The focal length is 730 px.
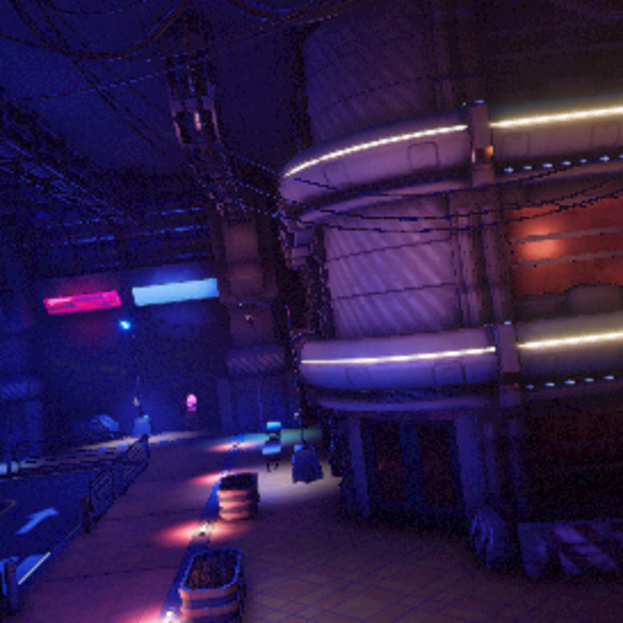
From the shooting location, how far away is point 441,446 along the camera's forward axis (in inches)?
677

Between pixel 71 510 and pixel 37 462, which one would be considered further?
pixel 37 462

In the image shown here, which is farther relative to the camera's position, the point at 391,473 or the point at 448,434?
the point at 391,473

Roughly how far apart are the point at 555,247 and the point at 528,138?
106 inches

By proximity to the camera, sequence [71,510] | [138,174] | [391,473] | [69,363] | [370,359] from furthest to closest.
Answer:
[69,363]
[138,174]
[71,510]
[391,473]
[370,359]

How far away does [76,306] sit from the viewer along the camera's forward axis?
126ft

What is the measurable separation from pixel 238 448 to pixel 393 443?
47.4 ft

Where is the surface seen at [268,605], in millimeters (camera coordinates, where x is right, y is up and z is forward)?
(-850, -5579, 13917)

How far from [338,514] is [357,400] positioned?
4.12 metres

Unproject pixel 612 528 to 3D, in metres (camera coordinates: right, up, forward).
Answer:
(5.59, -4.04, 13.99)

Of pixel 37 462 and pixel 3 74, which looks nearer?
pixel 3 74

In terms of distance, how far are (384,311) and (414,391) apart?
79.5 inches

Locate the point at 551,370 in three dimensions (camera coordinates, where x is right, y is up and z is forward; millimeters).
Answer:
(5019, -1241, 15698)

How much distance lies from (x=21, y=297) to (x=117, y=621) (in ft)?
83.6

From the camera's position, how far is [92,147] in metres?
27.4

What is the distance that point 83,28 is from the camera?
16826 millimetres

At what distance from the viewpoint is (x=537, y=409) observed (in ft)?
53.9

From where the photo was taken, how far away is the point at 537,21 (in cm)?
1682

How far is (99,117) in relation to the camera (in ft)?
78.1

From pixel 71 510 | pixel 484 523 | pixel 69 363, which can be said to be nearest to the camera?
pixel 484 523

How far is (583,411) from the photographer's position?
16.7 meters

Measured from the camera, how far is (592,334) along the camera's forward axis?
613 inches

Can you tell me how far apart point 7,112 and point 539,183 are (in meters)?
12.1
